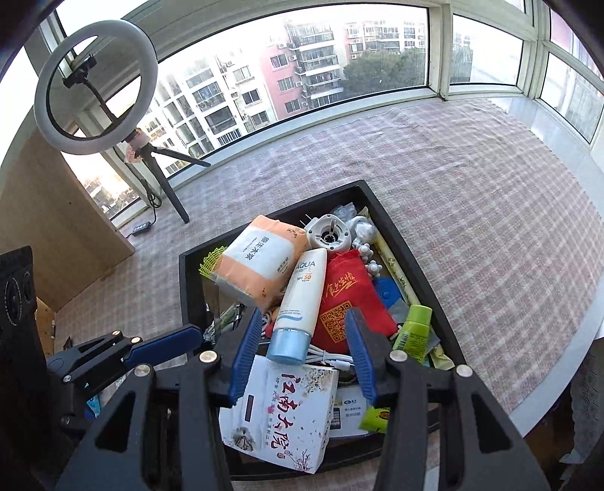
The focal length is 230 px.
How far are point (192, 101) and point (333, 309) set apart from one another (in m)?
0.523

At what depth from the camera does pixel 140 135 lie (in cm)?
31.5

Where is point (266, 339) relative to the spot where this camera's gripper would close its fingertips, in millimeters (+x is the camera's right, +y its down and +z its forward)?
(-46, 73, 146)

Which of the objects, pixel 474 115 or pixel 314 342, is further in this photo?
pixel 474 115

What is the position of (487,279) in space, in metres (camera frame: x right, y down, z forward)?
(0.280, 0.042, 0.270)

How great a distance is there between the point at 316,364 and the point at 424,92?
76.0 cm

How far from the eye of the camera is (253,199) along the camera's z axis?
43.8 centimetres

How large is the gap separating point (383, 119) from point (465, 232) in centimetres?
35.2

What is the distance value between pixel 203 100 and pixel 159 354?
52.5 centimetres

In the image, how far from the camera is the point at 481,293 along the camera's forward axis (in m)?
0.264

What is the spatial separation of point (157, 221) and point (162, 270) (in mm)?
153

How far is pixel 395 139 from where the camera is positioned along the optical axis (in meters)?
0.445

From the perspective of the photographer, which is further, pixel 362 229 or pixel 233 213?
pixel 233 213

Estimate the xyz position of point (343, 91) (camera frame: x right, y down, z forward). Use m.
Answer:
(0.108, -0.420, 0.497)

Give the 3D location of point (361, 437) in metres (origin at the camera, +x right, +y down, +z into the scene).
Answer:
(0.068, 0.212, 0.199)

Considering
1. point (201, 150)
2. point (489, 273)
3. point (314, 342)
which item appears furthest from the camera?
point (201, 150)

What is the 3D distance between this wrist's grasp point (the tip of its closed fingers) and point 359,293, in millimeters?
131

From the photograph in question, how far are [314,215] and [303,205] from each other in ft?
0.085

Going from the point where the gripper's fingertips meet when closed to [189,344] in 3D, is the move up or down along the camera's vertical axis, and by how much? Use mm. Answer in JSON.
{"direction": "down", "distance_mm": 28}

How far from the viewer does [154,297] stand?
15.02 inches

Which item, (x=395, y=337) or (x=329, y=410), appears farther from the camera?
(x=395, y=337)

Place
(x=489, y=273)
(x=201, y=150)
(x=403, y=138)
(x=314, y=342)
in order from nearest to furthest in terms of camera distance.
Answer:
1. (x=314, y=342)
2. (x=489, y=273)
3. (x=403, y=138)
4. (x=201, y=150)

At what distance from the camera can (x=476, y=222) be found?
0.316m

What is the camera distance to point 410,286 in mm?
268

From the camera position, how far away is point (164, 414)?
61 millimetres

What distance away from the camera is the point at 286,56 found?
1.276ft

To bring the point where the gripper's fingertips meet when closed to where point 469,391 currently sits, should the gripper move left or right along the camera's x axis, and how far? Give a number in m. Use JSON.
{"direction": "right", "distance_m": 0.054}
